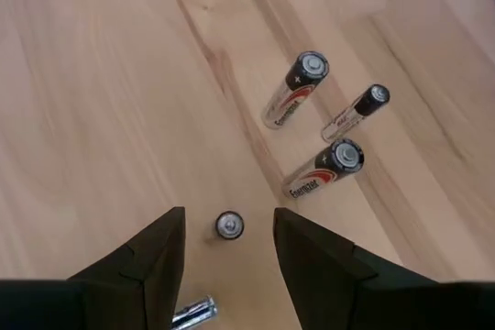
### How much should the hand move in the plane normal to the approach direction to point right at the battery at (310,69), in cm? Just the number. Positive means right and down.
(3.2, -5.2)

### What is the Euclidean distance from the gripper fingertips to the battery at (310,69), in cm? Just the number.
6.9

